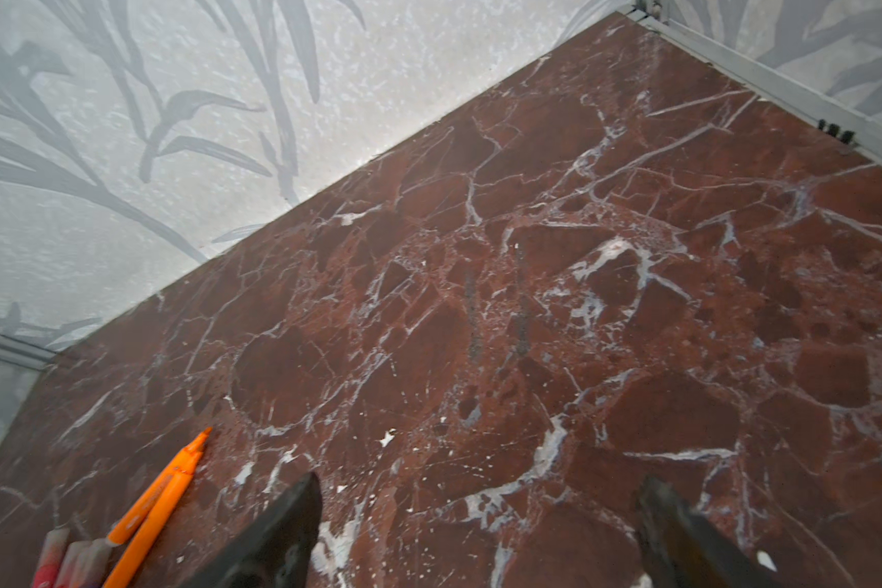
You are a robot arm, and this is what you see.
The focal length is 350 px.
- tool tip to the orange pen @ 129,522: 44 centimeters
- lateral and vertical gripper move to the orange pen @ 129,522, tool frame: 33 centimeters to the left and 25 centimeters down
